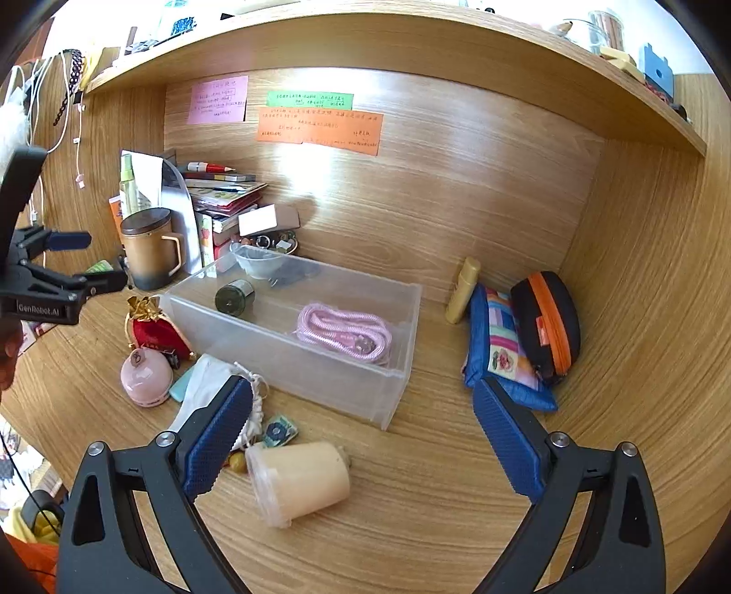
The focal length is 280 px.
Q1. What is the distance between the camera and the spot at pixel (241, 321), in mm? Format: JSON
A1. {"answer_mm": 231}

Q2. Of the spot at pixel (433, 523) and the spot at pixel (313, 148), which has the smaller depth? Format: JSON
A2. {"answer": "spot at pixel (433, 523)"}

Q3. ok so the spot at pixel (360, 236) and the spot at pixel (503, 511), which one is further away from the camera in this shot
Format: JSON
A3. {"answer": "spot at pixel (360, 236)"}

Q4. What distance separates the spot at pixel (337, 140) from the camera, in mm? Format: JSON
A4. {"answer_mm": 366}

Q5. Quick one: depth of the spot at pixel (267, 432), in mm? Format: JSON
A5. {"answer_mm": 228}

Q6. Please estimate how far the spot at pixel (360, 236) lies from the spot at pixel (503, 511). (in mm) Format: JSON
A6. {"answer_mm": 417}

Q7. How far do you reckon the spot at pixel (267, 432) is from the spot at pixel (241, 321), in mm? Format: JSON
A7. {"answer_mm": 103}

